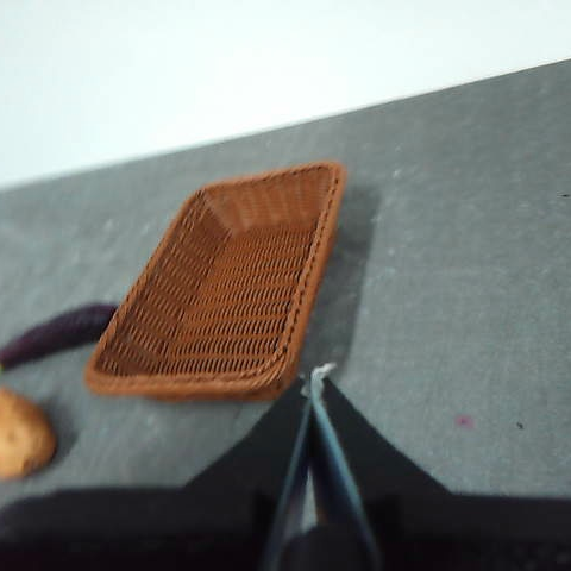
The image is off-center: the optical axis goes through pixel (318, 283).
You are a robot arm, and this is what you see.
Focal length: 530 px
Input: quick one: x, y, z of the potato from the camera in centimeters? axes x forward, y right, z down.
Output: (44.1, -25.1, 12.8)
